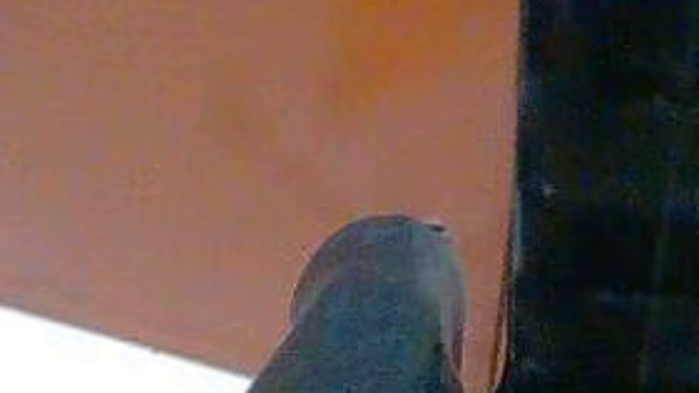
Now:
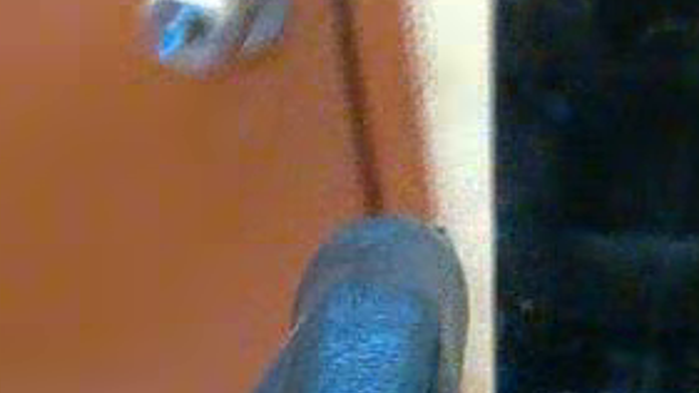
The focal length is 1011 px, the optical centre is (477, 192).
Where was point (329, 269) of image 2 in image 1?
on the gripper
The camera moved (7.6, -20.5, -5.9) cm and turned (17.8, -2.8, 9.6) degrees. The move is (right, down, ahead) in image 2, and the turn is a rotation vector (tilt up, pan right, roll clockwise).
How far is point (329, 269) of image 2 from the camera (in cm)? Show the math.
Match in image 1: it moves with the camera, so can't triangulate
Depth by eye ≈ 8.2 cm
